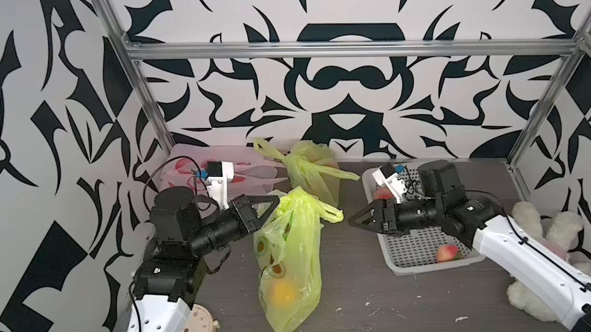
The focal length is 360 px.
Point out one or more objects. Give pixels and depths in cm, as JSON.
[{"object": "peach back basket", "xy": [445, 253], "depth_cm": 93.0}, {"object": "beige alarm clock", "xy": [199, 329], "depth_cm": 84.0}, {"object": "aluminium frame bar", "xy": [400, 48], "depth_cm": 94.3}]
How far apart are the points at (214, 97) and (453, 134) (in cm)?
77.7
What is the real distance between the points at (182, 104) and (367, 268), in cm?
74.9
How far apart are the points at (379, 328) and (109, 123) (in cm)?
86.2
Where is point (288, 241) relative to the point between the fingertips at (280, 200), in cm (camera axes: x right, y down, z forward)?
1.5, 8.0, 0.2
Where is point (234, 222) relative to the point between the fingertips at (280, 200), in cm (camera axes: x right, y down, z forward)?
-6.6, 3.7, -7.7
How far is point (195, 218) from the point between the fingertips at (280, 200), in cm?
17.8
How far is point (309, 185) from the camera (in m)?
1.03
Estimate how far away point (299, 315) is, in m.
0.73
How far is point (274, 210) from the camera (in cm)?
66.6
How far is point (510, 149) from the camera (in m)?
1.25
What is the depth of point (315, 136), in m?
1.18
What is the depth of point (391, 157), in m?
1.26
